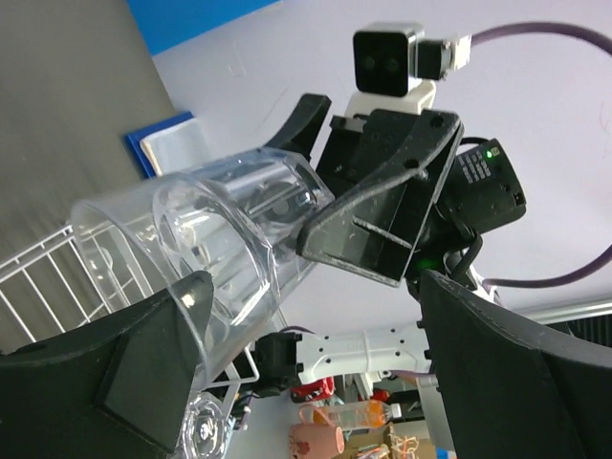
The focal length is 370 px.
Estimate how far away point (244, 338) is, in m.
0.134
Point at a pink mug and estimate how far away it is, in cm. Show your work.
Position in the image: (311, 440)
Endpoints: (290, 431), (341, 431)
Span in pixels = 341 - 290 = 51 px
True span: about 11.4 cm
Depth = focal length * true span / span in pixels = 370 * 11.4 / 51 = 82.7 cm
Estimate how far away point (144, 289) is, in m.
0.139
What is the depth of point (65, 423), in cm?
6.6
